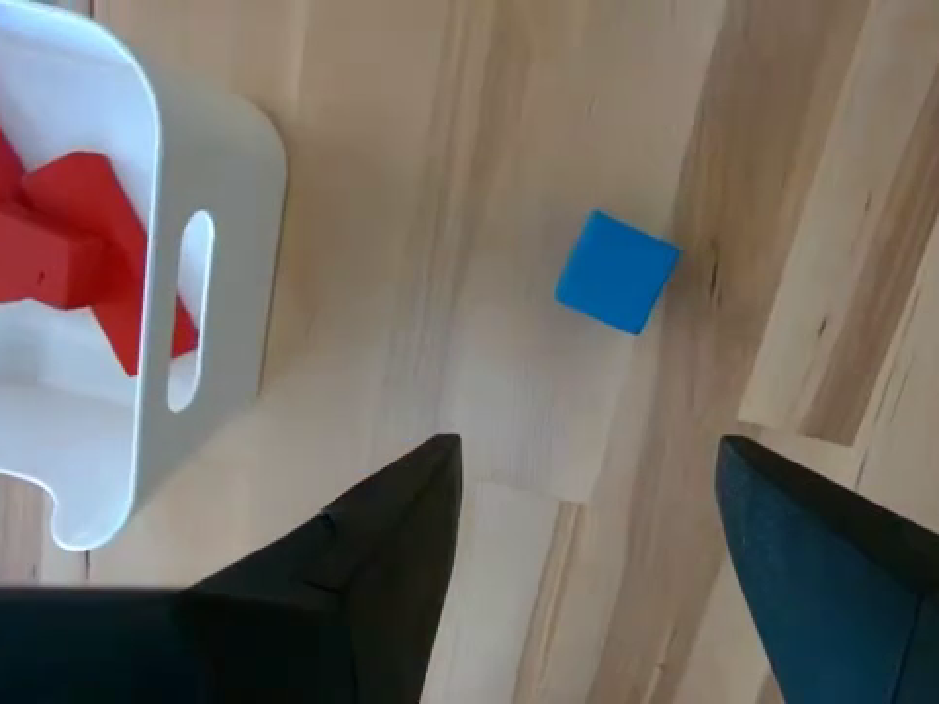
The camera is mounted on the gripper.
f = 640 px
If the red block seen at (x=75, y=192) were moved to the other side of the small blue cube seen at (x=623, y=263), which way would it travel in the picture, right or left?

right

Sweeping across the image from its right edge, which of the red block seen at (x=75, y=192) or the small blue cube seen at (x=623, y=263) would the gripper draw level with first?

the small blue cube

